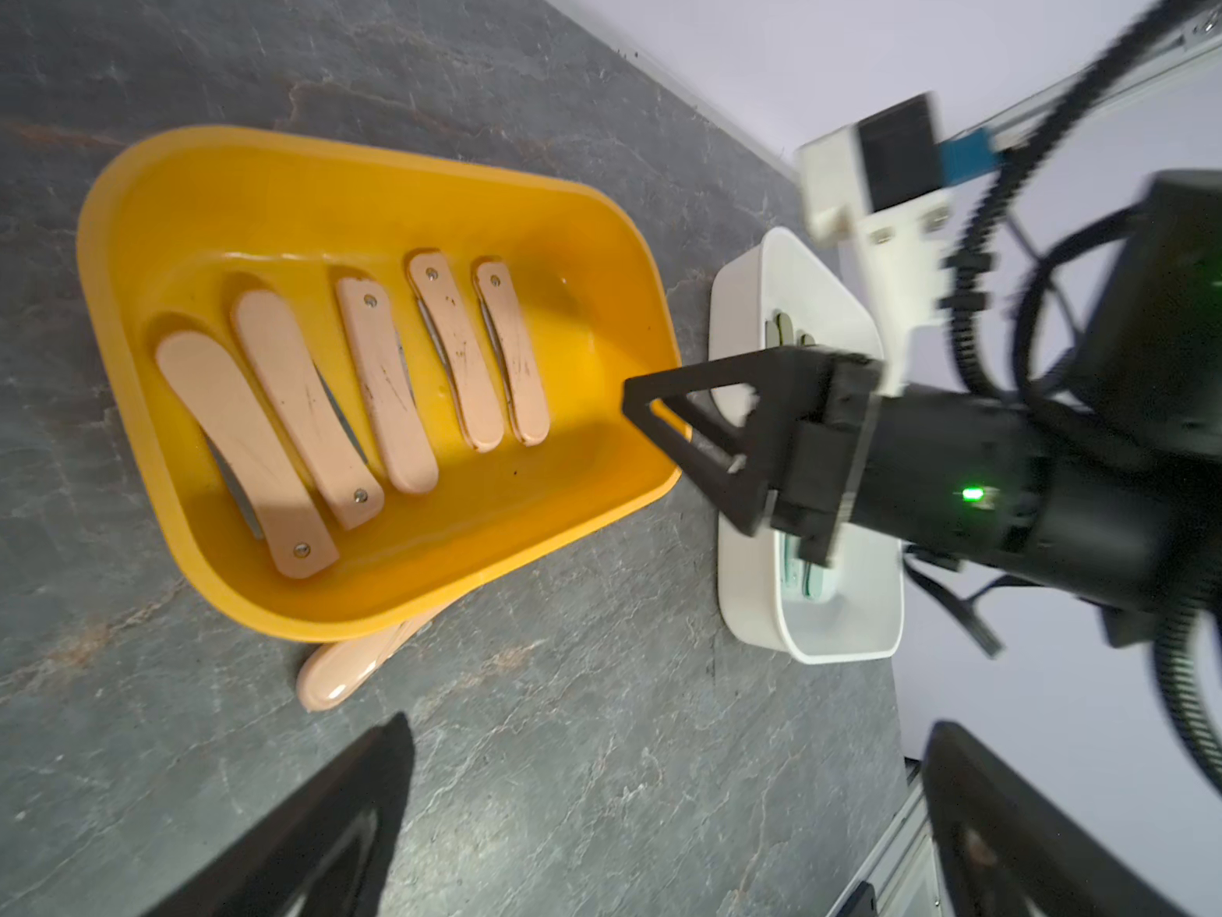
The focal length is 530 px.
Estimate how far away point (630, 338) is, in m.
0.336
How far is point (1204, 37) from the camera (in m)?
0.503
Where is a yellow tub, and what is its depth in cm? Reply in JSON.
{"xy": [216, 206], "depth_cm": 19.3}
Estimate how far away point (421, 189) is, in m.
0.230
